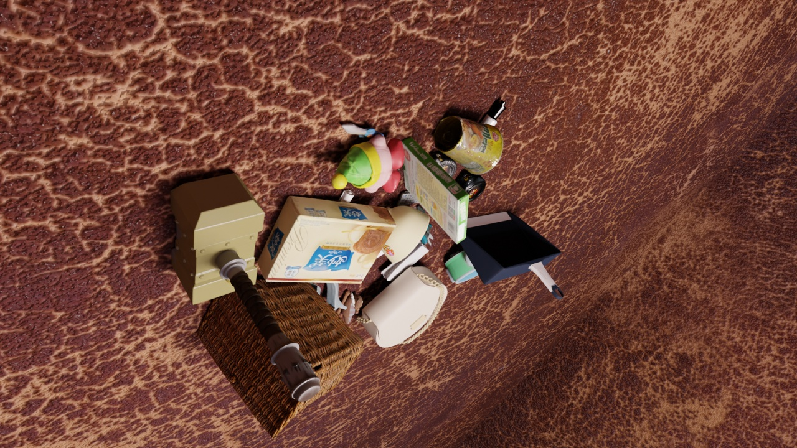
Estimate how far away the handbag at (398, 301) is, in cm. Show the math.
Opposite edges: (373, 338), (438, 278)
Physical size across the line of sight ≈ 21.2 cm
Size in pixels = √((438 − 373)² + (338 − 278)²) = 88 px
Focal length ≈ 570 px
Depth = focal length × physical size ÷ size in pixels = 570 × 21.2 ÷ 88 = 137.3 cm
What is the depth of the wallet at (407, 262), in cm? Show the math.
Opposite edges: (383, 277), (426, 247)
Physical size across the line of sight ≈ 11.9 cm
Size in pixels = √((426 − 383)² + (277 − 247)²) = 52 px
Depth = focal length × physical size ÷ size in pixels = 570 × 11.9 ÷ 52 = 130.4 cm
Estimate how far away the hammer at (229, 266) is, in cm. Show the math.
Opposite edges: (224, 174), (299, 401)
Physical size across the line of sight ≈ 32.8 cm
Size in pixels = √((299 − 224)² + (401 − 174)²) = 239 px
Depth = focal length × physical size ÷ size in pixels = 570 × 32.8 ÷ 239 = 78.2 cm
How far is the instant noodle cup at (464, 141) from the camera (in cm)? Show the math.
Opposite edges: (433, 135), (502, 153)
Physical size across the line of sight ≈ 13.2 cm
Size in pixels = √((502 − 433)² + (153 − 135)²) = 71 px
Depth = focal length × physical size ÷ size in pixels = 570 × 13.2 ÷ 71 = 106.0 cm
